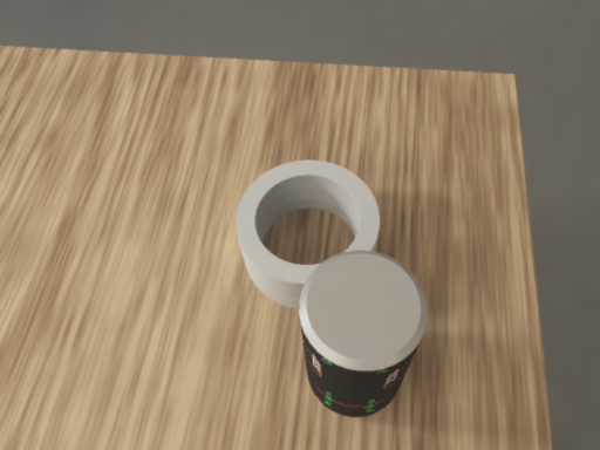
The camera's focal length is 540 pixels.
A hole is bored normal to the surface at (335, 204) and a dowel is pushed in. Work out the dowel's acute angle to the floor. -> Roughly 0 degrees.
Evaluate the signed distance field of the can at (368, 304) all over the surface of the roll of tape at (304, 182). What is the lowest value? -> Roughly 17 millimeters.
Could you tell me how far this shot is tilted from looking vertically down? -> Roughly 31 degrees.
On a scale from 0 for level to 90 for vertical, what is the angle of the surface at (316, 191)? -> Roughly 90 degrees.
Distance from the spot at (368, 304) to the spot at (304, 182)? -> Roughly 163 millimeters.
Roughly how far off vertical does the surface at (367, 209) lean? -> Roughly 90 degrees.
